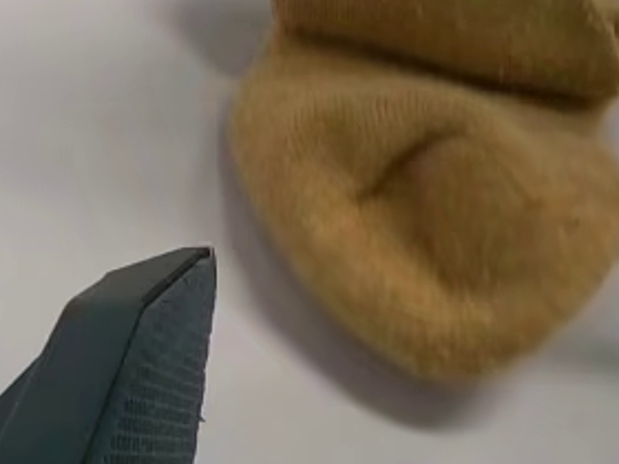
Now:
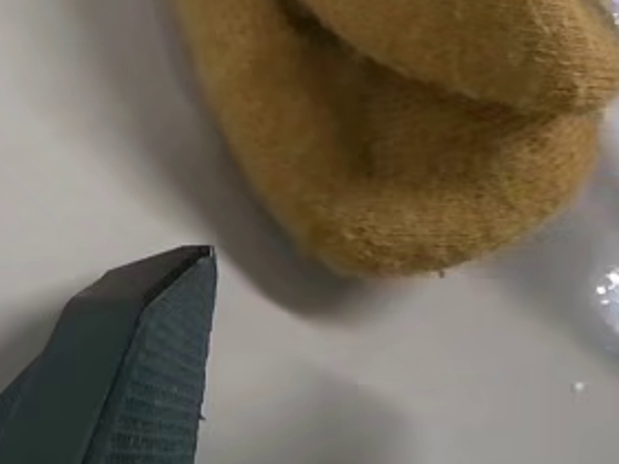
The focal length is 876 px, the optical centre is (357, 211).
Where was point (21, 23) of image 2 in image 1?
hidden
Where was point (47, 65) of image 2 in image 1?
hidden
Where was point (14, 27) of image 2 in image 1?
hidden
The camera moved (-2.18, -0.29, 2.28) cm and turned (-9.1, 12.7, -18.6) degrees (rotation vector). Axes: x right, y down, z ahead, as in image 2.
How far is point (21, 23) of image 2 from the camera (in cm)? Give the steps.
Same point in image 1: hidden, so can't triangulate
Depth ≈ 10.2 cm
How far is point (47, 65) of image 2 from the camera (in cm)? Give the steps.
Same point in image 1: hidden, so can't triangulate
Depth ≈ 10.2 cm
